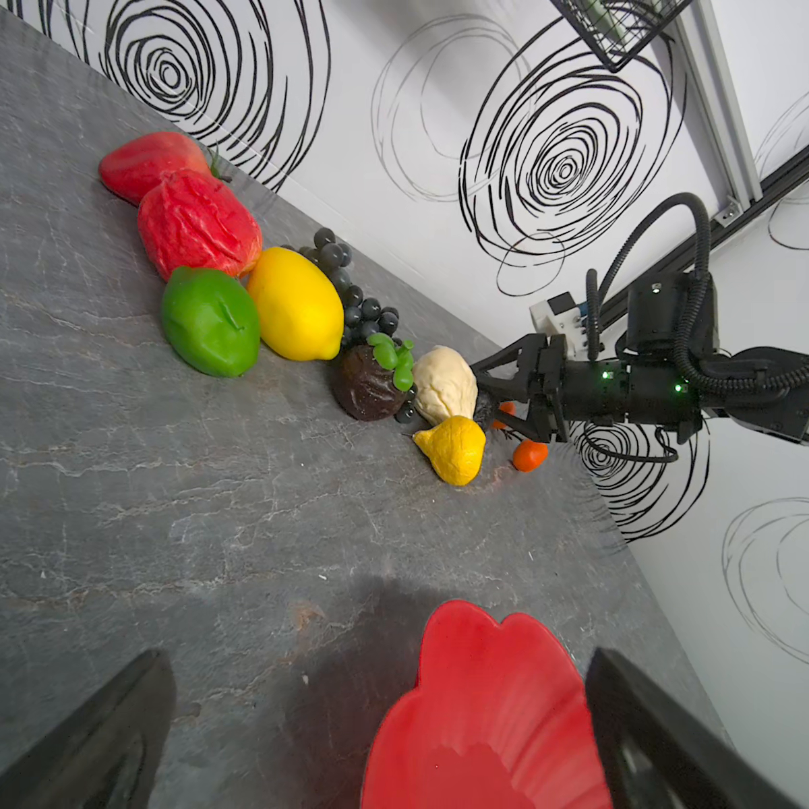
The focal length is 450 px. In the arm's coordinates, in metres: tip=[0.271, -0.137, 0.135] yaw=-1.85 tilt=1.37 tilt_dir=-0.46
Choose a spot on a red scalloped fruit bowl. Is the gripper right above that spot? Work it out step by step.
Red scalloped fruit bowl: at (483, 739)
Where the gripper would land: (126, 791)
Error right in the picture ≈ 0.199 m
Error up in the picture ≈ 0.045 m
Picture right, in the arm's axes = (cos(yaw), sin(yaw)) = (cos(-1.85), sin(-1.85)) = (-0.276, -0.961)
Picture up, in the arm's axes = (-sin(yaw), cos(yaw)) = (0.961, -0.276)
Move = error right × picture right + error up × picture up = 0.199 × (-0.276, -0.961) + 0.045 × (0.961, -0.276) = (-0.012, -0.204) m
New position = tip + move = (0.271, -0.137) + (-0.012, -0.204) = (0.259, -0.341) m
Distance to move = √((-0.012)² + (-0.204)²) = 0.204 m
Lined up (within 0.02 m)? 0.204 ≥ 0.02, so no
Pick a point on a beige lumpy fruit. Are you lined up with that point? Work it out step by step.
Beige lumpy fruit: at (442, 372)
Where the gripper would land: (126, 791)
Error right in the picture ≈ 0.155 m
Error up in the picture ≈ 0.307 m
Picture right, in the arm's axes = (cos(yaw), sin(yaw)) = (cos(-1.85), sin(-1.85)) = (-0.276, -0.961)
Picture up, in the arm's axes = (-sin(yaw), cos(yaw)) = (0.961, -0.276)
Move = error right × picture right + error up × picture up = 0.155 × (-0.276, -0.961) + 0.307 × (0.961, -0.276) = (0.252, -0.234) m
New position = tip + move = (0.271, -0.137) + (0.252, -0.234) = (0.523, -0.371) m
Distance to move = √(0.252² + (-0.234)²) = 0.344 m
Lined up (within 0.02 m)? 0.344 ≥ 0.02, so no
